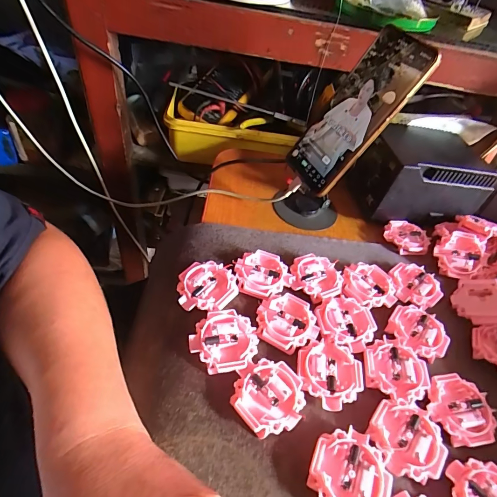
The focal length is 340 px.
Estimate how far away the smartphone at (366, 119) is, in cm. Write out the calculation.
Edges: (418, 39), (299, 176)
Actual size across the view ≈ 18.9 cm
Size in pixels = sqrt((418 - 299)^2 + (176 - 39)^2) = 181 px
Distance from the camera = focal length * actual size / size in pixels = 340 * 18.9 / 181 = 35.5 cm
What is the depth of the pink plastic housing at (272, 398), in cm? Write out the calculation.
Edges: (247, 367), (294, 427)
Actual size across the view ≈ 5.8 cm
Size in pixels = sqrt((294 - 247)^2 + (427 - 367)^2) = 76 px
Distance from the camera = focal length * actual size / size in pixels = 340 * 5.8 / 76 = 25.9 cm
